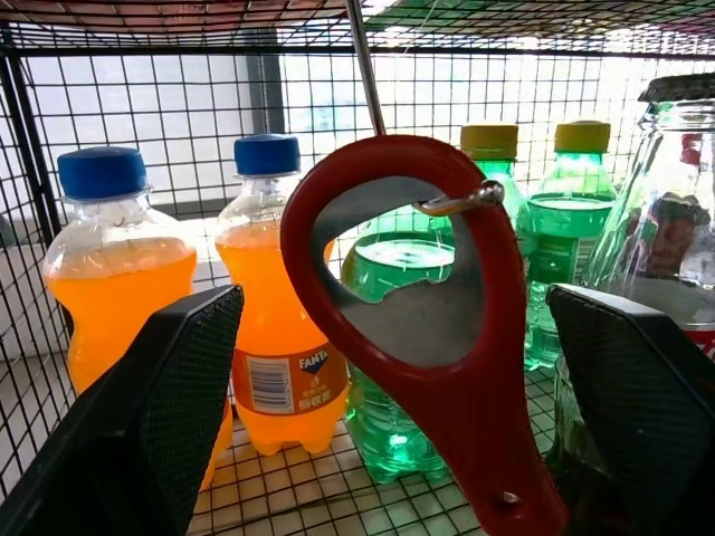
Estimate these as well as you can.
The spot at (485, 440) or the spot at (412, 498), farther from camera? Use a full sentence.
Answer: When the spot at (485, 440) and the spot at (412, 498) are compared by camera distance, the farther is the spot at (412, 498).
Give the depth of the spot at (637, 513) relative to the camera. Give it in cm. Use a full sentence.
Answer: From where the picture was taken, the spot at (637, 513) is about 7.0 cm away.
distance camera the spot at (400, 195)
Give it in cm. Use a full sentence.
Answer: The camera is separated from the spot at (400, 195) by 8.5 cm.
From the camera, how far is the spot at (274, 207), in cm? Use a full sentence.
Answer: The camera is separated from the spot at (274, 207) by 20.4 cm.
